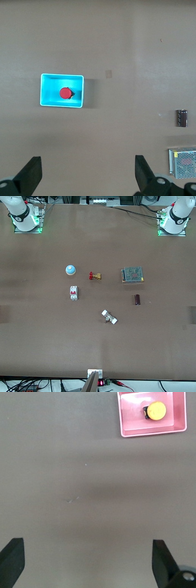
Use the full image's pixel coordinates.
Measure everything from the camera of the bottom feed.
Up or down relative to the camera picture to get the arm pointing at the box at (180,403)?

Up

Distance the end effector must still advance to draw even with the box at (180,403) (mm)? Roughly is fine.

345 mm

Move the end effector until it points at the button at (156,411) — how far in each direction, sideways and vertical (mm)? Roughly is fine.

123 mm right; 138 mm up

